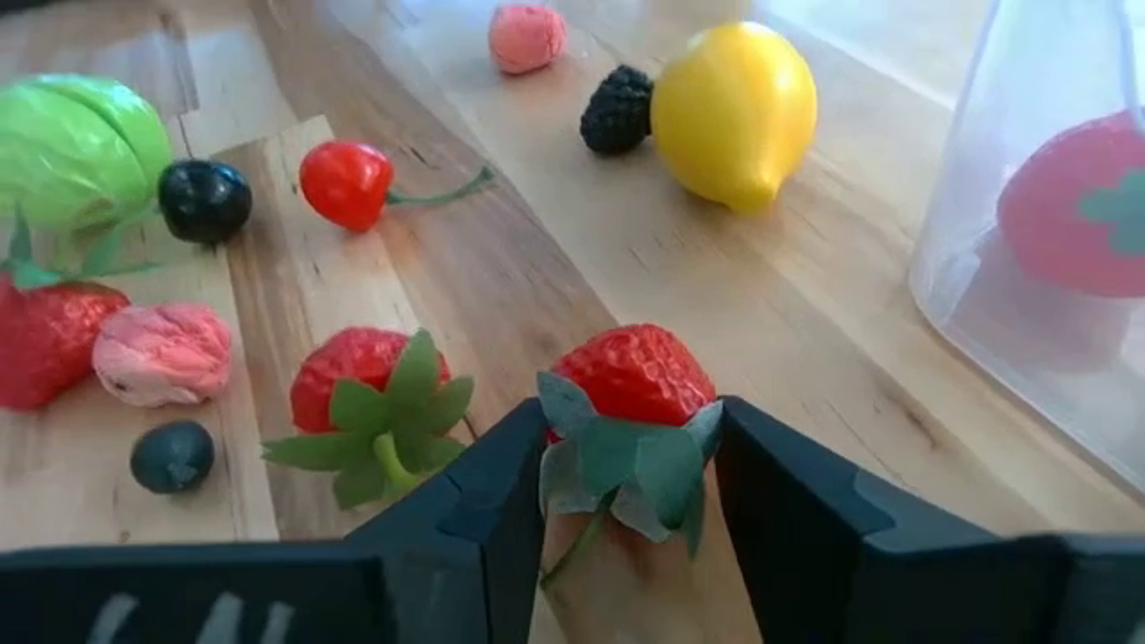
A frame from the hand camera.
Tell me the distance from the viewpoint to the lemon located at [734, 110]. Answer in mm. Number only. 140
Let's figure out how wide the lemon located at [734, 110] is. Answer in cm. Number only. 4.3
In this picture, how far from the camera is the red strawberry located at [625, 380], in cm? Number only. 9.7
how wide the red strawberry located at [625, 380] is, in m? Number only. 0.020
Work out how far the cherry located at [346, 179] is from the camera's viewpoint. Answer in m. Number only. 0.164
